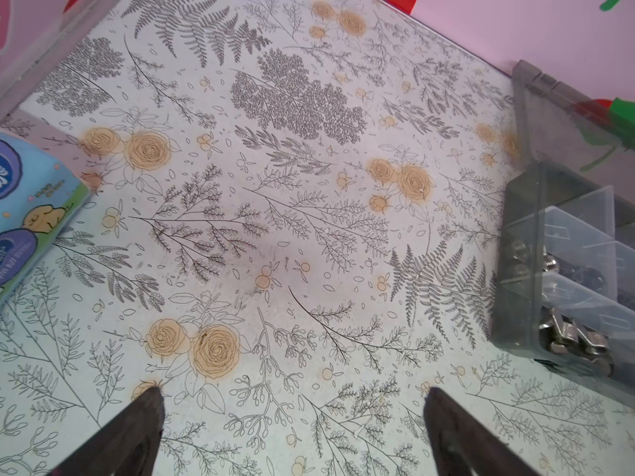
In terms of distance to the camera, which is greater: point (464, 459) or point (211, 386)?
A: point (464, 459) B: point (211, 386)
B
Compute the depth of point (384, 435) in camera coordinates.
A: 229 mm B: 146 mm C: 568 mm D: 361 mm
A
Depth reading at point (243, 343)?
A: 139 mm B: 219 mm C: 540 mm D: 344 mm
B
